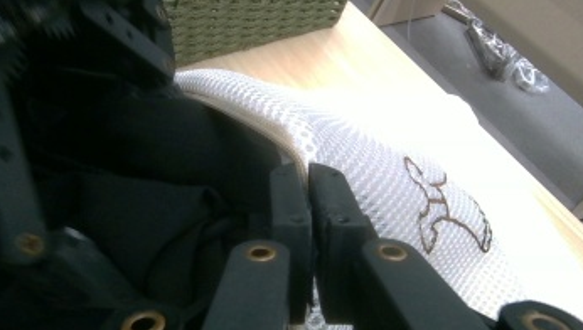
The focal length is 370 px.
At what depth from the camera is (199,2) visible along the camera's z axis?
30.6 centimetres

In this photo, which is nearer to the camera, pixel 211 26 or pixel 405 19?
pixel 211 26

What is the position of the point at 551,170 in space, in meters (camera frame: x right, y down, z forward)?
(1.103, 0.026, 1.617)

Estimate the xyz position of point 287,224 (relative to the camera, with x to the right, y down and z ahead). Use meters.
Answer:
(-0.001, 0.013, 0.077)

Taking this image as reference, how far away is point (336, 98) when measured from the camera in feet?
1.30

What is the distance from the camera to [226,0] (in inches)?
12.76

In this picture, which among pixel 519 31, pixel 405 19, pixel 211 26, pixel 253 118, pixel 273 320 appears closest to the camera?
pixel 273 320

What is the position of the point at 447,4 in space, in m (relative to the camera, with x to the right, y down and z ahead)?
(0.797, -0.827, 1.932)

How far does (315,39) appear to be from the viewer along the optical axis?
44.2 cm

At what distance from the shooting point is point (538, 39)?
4.279ft

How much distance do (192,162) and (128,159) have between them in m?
0.03

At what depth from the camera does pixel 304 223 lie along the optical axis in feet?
0.26

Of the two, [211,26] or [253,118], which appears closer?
[253,118]

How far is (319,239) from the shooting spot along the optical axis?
0.08 m

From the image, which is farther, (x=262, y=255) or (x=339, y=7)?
(x=339, y=7)

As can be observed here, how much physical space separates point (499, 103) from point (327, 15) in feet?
5.33

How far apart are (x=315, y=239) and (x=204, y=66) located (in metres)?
0.32

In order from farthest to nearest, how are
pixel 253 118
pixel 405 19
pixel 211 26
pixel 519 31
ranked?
pixel 405 19, pixel 519 31, pixel 211 26, pixel 253 118

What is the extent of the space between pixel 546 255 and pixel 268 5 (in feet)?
1.17

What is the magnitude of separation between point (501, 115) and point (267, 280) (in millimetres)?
1933

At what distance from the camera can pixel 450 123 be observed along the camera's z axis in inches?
16.76

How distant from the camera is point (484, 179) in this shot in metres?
0.39

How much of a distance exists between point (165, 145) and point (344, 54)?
345 millimetres
